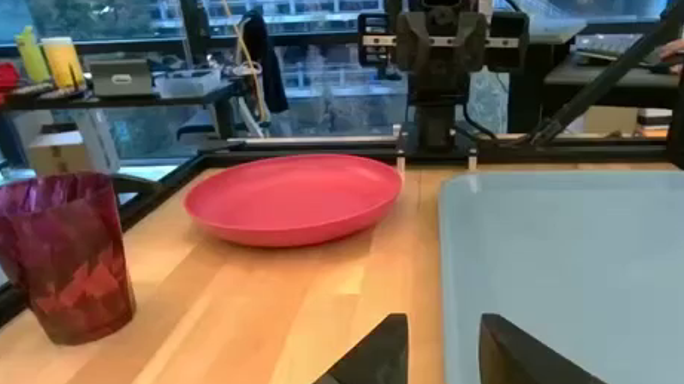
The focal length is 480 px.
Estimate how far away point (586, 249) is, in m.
0.48
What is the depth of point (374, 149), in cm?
80.2
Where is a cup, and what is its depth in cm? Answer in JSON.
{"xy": [45, 218], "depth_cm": 32.0}
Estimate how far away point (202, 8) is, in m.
3.35
